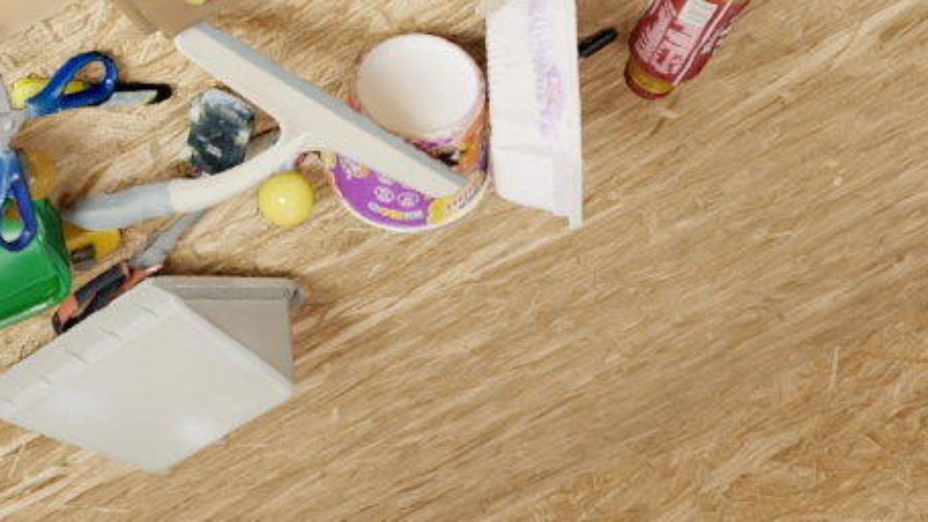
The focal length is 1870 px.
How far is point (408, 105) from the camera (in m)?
1.174
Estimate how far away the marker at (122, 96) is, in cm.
110.2
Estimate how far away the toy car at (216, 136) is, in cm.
119.1
